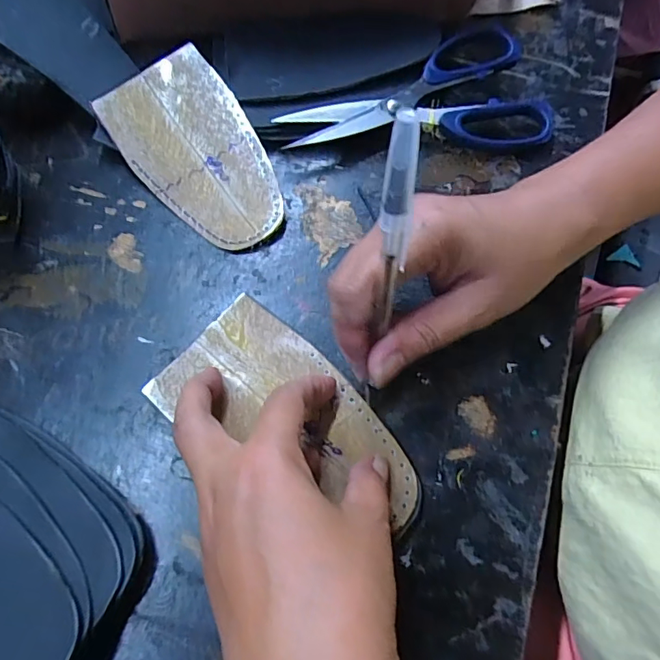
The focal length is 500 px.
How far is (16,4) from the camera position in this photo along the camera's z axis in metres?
0.343

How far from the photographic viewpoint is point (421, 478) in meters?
0.257

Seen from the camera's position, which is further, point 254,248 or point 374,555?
point 254,248

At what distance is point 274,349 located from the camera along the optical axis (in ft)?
0.937

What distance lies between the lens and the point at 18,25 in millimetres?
342

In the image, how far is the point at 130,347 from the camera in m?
0.290

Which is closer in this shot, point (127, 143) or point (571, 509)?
point (571, 509)

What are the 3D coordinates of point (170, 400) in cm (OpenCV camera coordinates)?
(-8.7, 3.8, 27.1)

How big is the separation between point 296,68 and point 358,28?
6.6 centimetres

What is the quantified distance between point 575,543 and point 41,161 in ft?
1.348

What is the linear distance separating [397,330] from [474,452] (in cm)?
8.9

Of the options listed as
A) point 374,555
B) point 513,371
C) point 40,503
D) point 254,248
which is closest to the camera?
point 374,555

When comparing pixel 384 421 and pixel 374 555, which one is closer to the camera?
pixel 374 555

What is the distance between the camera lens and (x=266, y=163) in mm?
335

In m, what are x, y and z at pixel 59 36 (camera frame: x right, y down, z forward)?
(-0.193, -0.209, 0.356)

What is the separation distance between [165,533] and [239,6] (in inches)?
13.95

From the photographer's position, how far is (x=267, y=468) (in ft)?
0.611

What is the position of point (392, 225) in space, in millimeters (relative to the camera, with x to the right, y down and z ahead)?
(22, -37, 176)

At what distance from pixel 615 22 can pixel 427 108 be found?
211 mm

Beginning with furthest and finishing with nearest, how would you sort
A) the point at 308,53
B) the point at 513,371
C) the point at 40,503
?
the point at 308,53
the point at 513,371
the point at 40,503

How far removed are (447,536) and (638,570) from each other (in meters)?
0.081

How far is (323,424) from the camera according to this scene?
26.7cm

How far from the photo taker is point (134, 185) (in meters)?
0.339
